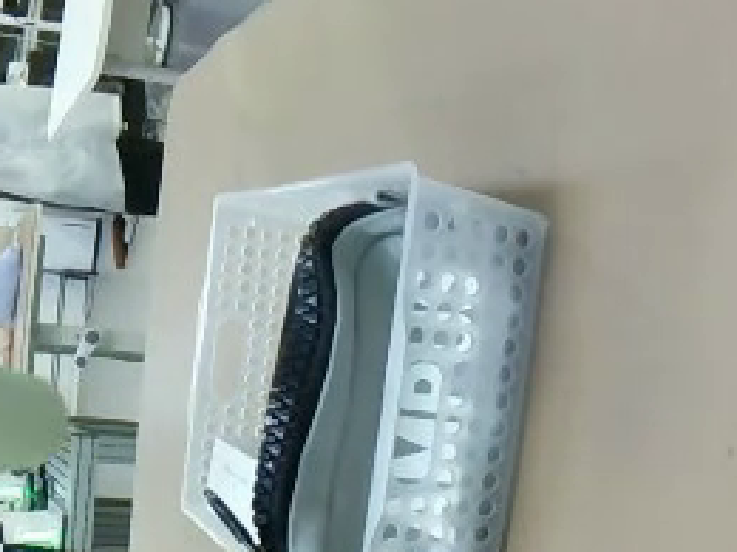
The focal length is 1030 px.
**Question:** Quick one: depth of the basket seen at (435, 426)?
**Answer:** 0.434 m

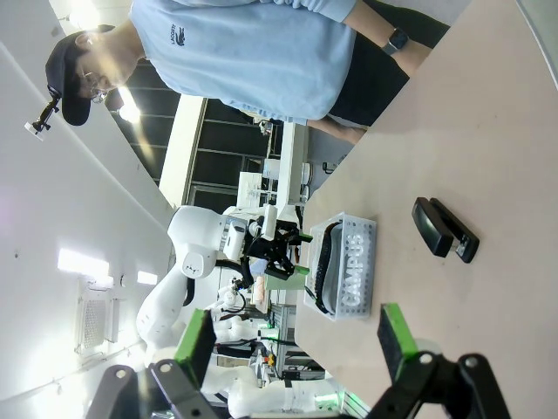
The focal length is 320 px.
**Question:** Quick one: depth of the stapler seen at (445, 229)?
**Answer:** 0.323 m

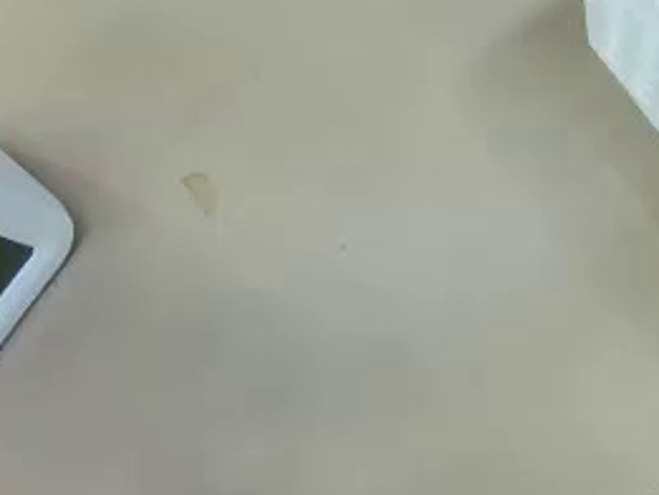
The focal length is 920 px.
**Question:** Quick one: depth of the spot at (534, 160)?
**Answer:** 0.241 m

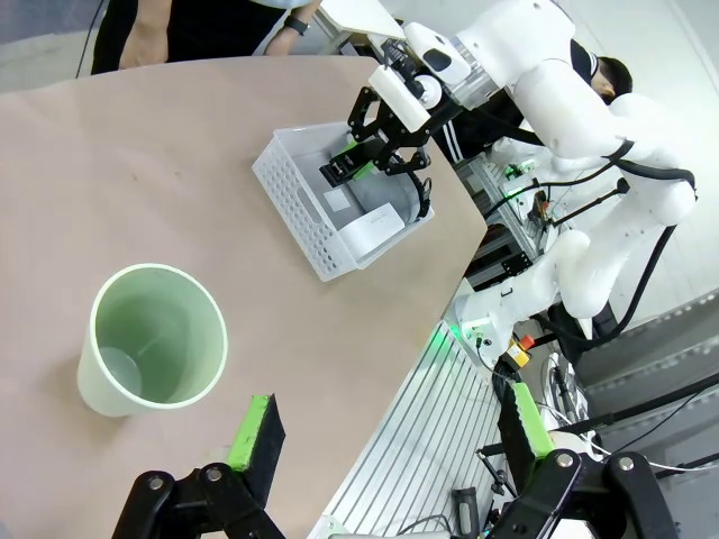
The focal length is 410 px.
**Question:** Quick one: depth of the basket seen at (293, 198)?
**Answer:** 0.521 m

